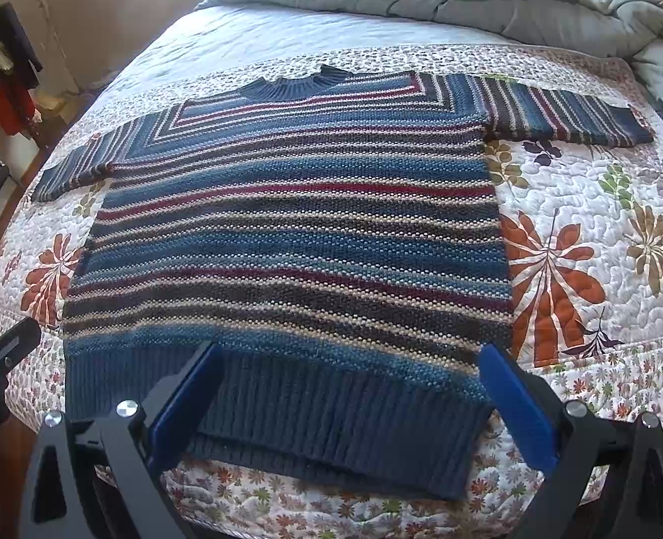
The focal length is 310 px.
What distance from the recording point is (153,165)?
1.246 feet

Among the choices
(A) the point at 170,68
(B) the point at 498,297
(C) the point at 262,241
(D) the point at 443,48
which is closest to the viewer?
(B) the point at 498,297

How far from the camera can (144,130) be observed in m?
0.447

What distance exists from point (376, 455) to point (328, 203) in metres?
0.226

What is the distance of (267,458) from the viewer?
198mm

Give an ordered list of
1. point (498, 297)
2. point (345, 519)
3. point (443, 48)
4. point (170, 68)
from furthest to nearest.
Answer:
point (170, 68) > point (443, 48) > point (498, 297) > point (345, 519)

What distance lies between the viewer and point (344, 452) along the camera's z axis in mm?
194

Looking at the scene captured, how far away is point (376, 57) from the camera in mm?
497

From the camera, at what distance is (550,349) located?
0.669ft

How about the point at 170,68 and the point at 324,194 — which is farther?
the point at 170,68

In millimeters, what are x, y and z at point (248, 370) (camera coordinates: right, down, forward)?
(-68, 81, 231)

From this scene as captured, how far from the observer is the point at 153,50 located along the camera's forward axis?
828mm

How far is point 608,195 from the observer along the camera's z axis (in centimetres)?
25.0

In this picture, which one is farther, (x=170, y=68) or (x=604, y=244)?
(x=170, y=68)

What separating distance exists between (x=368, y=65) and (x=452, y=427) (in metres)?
0.579

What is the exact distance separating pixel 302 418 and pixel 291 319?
0.080m

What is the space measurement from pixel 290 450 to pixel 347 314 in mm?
117

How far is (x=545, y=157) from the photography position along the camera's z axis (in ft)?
0.967

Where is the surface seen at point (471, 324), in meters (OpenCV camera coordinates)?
(0.109, 0.044, 0.220)

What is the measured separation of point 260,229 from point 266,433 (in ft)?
0.604

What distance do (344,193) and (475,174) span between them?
0.138m

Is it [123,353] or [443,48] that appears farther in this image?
[443,48]

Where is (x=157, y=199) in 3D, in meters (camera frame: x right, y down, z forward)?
(-0.224, -0.087, 0.338)
